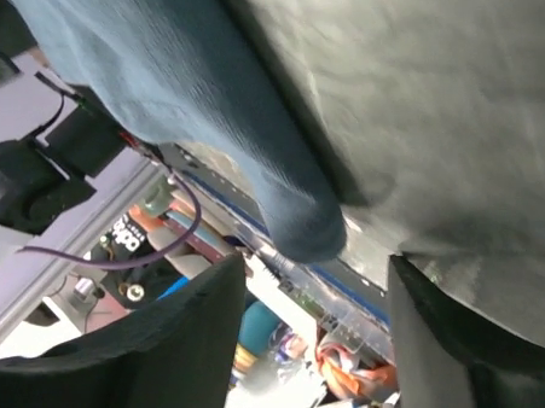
| lateral gap to the cloth at <120, 10> (mm; count right as positive) | -34 |
